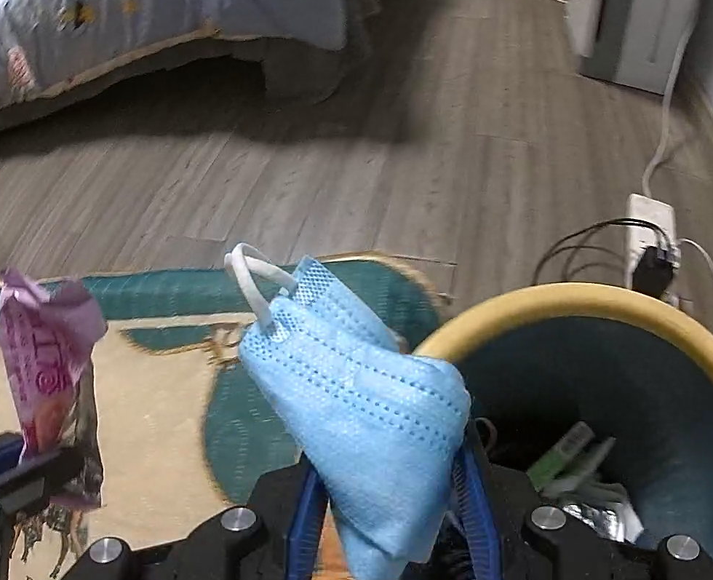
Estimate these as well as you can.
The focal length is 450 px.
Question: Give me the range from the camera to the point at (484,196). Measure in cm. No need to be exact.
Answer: ~66 cm

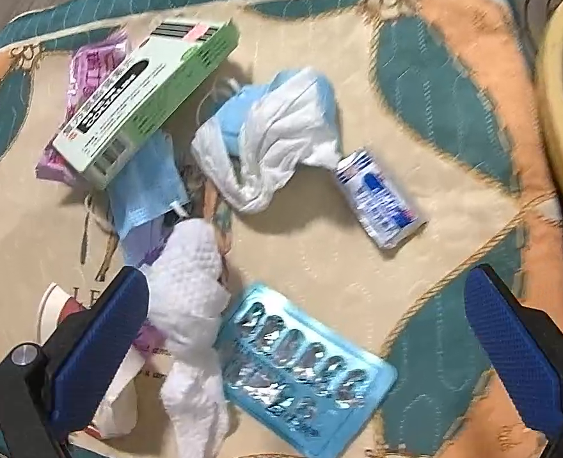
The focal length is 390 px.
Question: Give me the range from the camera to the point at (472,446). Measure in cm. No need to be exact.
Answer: ~18 cm

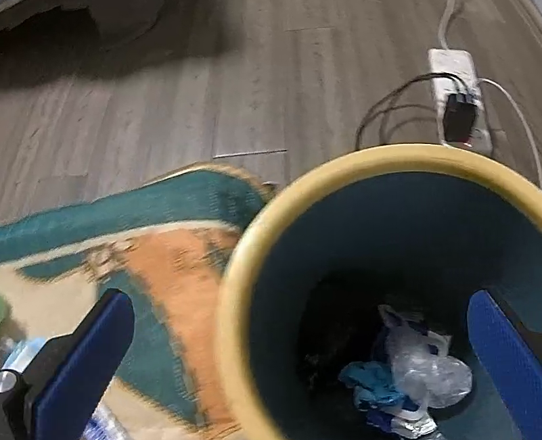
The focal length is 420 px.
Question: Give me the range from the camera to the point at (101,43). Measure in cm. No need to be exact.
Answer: ~87 cm

